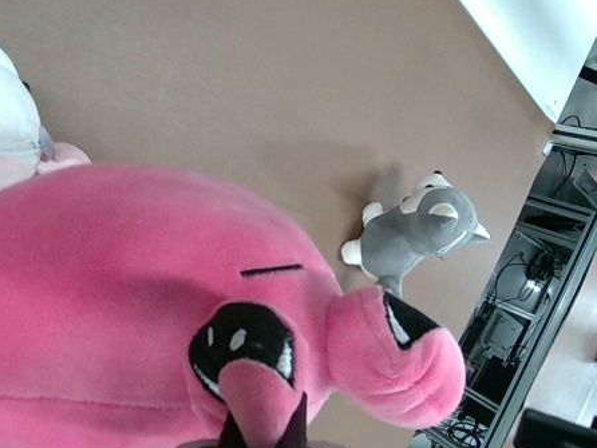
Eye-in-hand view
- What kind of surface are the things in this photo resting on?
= They are on a plain, light brown tabletop.
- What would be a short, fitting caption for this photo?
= Plush toys on a brown table
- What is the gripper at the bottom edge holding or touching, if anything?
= A pink plush toy
- what is distance of the spot at 268,110 to the camera
Report lengths in centimeters. Leave out the unit.
= 66
